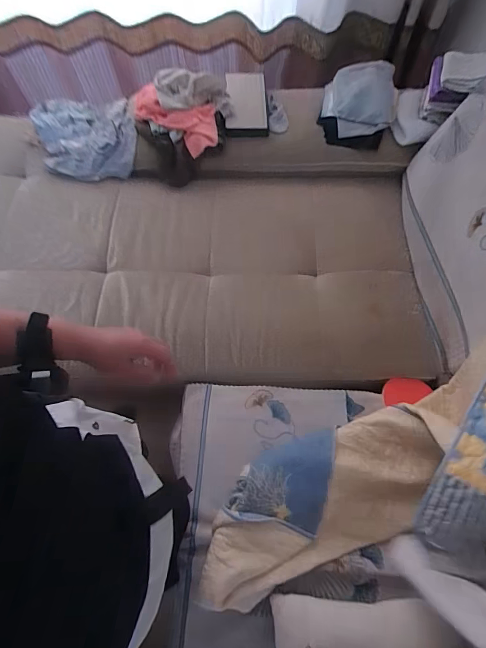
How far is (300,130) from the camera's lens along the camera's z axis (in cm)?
123.4

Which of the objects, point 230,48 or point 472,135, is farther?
point 230,48

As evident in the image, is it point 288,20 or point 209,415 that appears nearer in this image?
point 209,415

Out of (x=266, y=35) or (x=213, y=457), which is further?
(x=266, y=35)

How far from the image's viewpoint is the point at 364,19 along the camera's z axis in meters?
1.48

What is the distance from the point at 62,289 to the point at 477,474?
1.15 meters

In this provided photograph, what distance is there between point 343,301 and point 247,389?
15.61 inches

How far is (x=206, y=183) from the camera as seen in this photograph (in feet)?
4.06

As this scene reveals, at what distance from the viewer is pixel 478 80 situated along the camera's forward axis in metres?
1.03

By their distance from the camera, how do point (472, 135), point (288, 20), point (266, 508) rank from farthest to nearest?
point (288, 20) > point (472, 135) > point (266, 508)

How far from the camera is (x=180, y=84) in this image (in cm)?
113.9

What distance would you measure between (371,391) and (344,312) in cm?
24.2

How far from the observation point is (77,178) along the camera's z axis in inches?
48.75

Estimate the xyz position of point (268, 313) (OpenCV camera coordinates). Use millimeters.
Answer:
(77, -31, 1083)

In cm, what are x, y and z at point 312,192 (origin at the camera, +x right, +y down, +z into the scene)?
(22.8, -43.3, 118.7)

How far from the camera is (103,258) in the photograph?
1.13m

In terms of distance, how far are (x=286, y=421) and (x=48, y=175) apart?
3.775 ft

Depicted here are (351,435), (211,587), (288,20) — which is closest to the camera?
(211,587)

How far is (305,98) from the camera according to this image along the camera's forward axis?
134.6 cm

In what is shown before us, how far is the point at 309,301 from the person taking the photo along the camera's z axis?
1.08 m

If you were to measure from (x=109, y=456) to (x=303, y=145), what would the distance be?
1.17 meters

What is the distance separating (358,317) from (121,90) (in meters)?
1.48

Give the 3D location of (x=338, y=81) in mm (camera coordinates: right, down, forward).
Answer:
(336, -855, 1277)
